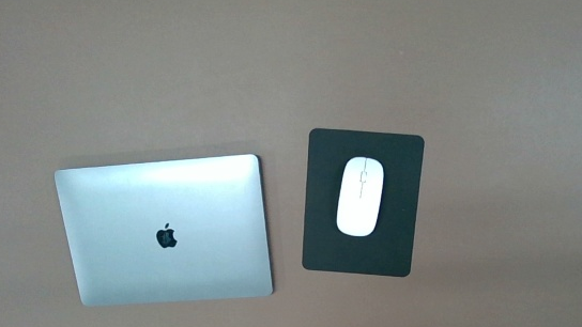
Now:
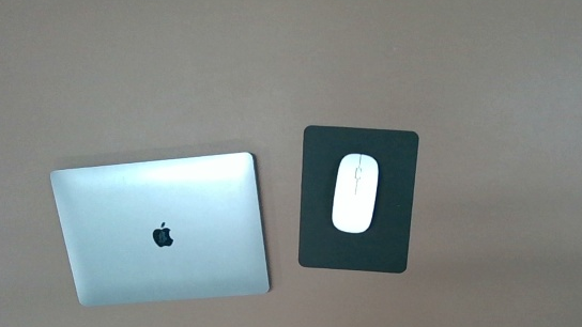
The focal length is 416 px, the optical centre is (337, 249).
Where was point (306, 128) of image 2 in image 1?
[311, 131]
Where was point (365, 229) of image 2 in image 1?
[369, 232]
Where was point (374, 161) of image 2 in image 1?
[380, 165]
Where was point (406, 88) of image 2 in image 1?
[412, 92]
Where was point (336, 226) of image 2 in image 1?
[340, 229]
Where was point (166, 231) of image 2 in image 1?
[170, 232]
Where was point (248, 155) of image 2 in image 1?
[253, 157]
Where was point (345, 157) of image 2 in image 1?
[350, 160]
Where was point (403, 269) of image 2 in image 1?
[407, 273]
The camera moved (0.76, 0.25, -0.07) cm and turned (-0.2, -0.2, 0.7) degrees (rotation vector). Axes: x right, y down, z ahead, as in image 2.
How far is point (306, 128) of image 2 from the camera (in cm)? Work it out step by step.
In image 1: (311, 131)
Lens distortion: small
Without the rotation = (311, 131) rotated by (0.2, 0.2, -0.7) degrees = (311, 130)
Shift in x = 311 − 306 = 5 px, too small to triangulate
Estimated depth ≈ 59.2 cm
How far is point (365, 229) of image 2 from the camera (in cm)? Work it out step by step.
In image 1: (369, 232)
Lens distortion: small
Without the rotation = (369, 232) rotated by (0.2, 0.2, -0.7) degrees = (370, 230)
Shift in x = 370 − 365 = 5 px, too small to triangulate
Estimated depth ≈ 60.4 cm
